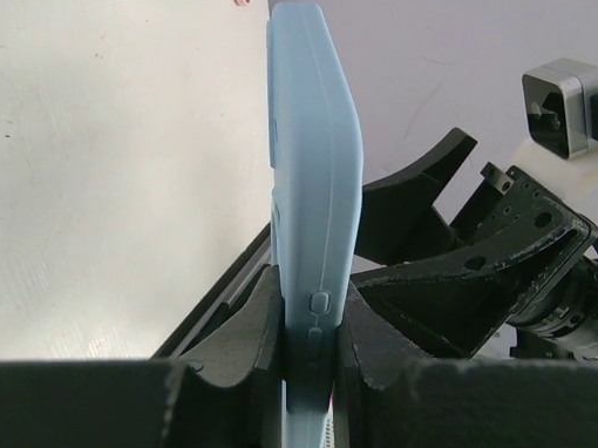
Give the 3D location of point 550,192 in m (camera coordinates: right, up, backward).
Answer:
(0.122, 0.015, -0.216)

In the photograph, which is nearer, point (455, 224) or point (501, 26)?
point (455, 224)

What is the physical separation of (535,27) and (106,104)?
1.982 ft

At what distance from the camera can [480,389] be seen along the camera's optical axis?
1.28 inches

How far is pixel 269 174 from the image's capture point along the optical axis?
0.708 metres

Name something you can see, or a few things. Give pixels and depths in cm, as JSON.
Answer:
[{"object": "light-blue phone case", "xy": [314, 147], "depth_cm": 7.5}]

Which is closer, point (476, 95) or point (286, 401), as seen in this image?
point (286, 401)

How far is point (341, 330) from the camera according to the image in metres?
0.095

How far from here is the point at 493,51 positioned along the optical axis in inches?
26.72

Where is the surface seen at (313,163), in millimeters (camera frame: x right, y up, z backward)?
(2, 10, -76)

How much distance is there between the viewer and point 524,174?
0.793ft

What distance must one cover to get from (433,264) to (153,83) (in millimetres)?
315

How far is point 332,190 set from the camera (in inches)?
3.06

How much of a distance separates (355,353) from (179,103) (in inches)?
16.65

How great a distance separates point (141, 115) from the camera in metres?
0.397

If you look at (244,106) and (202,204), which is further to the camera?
(244,106)

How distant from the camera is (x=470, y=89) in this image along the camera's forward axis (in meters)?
0.709

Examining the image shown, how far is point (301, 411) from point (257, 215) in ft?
1.848
